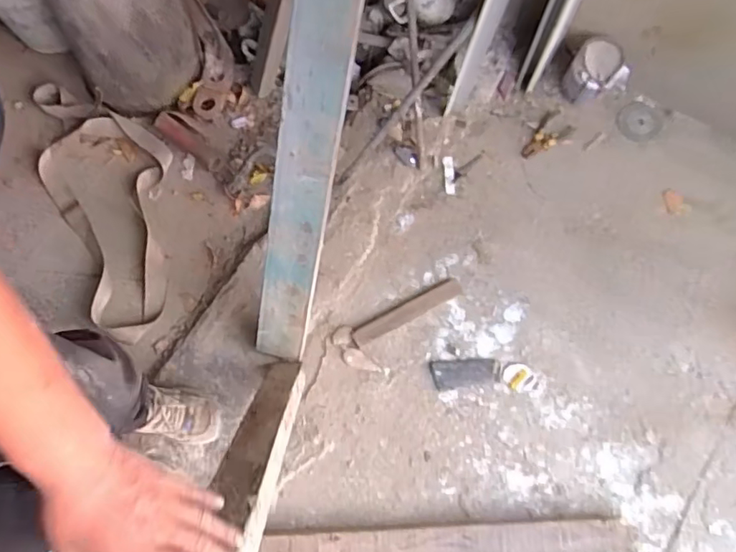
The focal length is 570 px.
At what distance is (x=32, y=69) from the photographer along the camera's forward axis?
1457 mm

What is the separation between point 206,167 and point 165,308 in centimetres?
35.5

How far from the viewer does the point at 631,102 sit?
140.6 centimetres

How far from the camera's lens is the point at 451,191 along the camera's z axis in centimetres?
134.4

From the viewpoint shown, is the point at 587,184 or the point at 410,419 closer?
the point at 410,419

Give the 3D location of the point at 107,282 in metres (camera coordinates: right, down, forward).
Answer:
(-0.601, 0.016, 1.279)

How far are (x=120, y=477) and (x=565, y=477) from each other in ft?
3.177

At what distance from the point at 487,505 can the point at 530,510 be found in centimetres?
8.5

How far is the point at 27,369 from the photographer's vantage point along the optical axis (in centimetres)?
39.1

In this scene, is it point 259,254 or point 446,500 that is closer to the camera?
point 446,500

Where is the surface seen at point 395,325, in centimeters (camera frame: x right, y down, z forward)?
(6.0, 10.8, 124.7)

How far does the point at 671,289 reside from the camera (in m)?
1.290

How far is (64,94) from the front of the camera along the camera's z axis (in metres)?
1.390

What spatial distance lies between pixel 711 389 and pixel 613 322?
0.233 metres

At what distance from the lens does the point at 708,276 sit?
1304 mm

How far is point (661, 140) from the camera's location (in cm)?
137.3

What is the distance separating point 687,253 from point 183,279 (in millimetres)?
1156

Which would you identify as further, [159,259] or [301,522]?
[159,259]

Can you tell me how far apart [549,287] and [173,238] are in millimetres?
879

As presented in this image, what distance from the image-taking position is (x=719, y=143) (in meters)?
1.362

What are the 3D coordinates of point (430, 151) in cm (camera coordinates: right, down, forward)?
(14.8, -29.7, 136.0)
